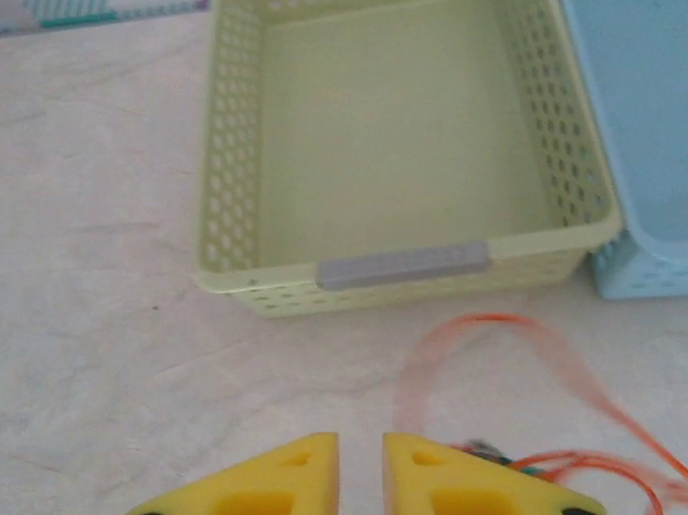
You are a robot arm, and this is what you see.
What is the depth value of the yellow-green basket at x=229, y=153?
(A) 0.624 metres
(B) 0.315 metres
-> B
Looking at this photo, would you say the counter at x=82, y=281 is nearer to the camera than pixel x=149, y=414?
(A) Yes
(B) No
-> B
Depth estimate for pixel x=201, y=434, please.
(A) 0.518 metres
(B) 0.296 metres
-> B
From the yellow-green basket at x=229, y=153, how far is the counter at x=82, y=281?
(A) 0.148 metres
(B) 0.020 metres
(C) 0.077 metres
(D) 0.040 metres
-> A
Of pixel x=577, y=138 and pixel x=188, y=177, which sits deeper in the scene?
(A) pixel x=577, y=138
(B) pixel x=188, y=177
-> B
What's farther from the viewpoint: pixel x=89, y=514 or pixel x=497, y=50?
(A) pixel x=89, y=514
(B) pixel x=497, y=50
-> B
Find the distance between pixel x=459, y=26 and the camera.
(A) 0.690 metres
(B) 1.192 metres
(C) 0.400 metres
(D) 0.231 metres
-> C
Tell me how far it is between pixel x=201, y=434 and pixel x=459, y=26.
(A) 0.187 metres
(B) 0.668 metres
(C) 0.353 metres
-> C
